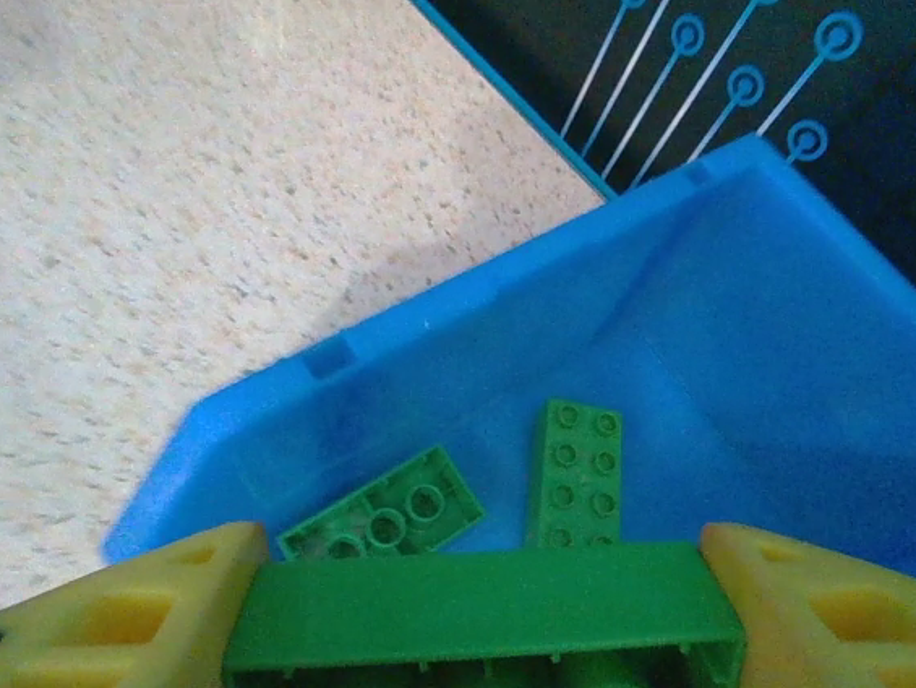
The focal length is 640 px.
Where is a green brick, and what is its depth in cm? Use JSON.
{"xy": [576, 473], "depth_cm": 24.3}
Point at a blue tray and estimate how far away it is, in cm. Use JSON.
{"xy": [798, 398], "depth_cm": 24.7}
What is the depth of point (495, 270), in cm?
17.0
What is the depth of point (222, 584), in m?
0.075
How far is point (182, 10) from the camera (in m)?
0.349
